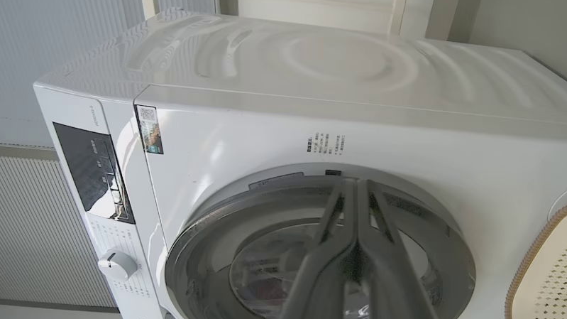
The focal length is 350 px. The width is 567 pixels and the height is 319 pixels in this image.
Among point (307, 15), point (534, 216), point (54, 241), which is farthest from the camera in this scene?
point (54, 241)

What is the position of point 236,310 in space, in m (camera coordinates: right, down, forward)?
(-0.077, 0.248, 0.615)

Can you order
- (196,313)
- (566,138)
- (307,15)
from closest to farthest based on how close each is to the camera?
(566,138) → (196,313) → (307,15)

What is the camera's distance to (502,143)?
15.25 inches

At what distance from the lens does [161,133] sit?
445mm

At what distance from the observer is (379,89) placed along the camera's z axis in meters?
0.469

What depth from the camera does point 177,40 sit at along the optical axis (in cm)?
59.4

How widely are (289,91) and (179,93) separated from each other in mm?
135

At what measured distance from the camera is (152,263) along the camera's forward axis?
594mm

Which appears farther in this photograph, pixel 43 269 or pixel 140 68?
pixel 43 269

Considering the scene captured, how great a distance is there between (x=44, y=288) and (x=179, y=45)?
2.155 m

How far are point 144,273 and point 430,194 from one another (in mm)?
465

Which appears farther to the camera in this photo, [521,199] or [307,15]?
[307,15]

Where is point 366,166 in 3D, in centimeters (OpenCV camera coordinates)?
(10.4, 0.9, 43.6)

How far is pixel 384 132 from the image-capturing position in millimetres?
402

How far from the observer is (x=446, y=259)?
0.453 m

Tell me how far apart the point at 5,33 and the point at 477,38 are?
1.575 m

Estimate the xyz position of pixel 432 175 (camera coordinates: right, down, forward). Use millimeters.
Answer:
(191, 22, 432)

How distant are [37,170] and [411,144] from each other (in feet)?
5.721

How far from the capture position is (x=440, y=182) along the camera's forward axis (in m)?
0.436

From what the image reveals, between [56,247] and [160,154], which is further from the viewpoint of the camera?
[56,247]

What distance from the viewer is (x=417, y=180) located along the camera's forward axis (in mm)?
438

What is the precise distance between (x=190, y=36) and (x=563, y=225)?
2.117 ft
